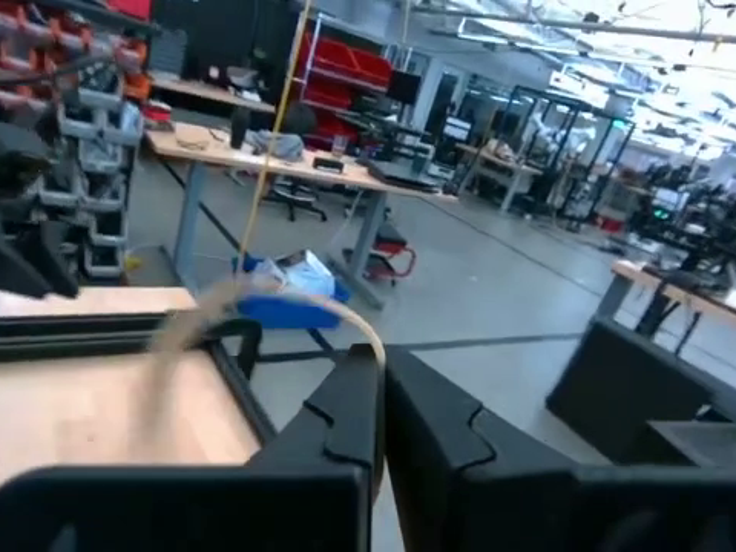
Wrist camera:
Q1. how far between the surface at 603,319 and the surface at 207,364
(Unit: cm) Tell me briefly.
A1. Roughly 218 cm.

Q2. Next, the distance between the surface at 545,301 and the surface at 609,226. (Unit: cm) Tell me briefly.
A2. Somewhere around 228 cm.

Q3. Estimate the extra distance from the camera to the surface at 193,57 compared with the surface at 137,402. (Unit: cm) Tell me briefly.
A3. 384 cm farther.

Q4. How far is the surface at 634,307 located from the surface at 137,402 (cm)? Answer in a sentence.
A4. They're about 288 cm apart.

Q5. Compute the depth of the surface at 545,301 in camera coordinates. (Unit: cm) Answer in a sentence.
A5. That's 416 cm.

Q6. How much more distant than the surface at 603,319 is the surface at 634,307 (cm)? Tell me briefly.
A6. Roughly 46 cm.

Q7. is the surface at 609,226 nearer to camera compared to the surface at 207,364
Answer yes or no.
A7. No

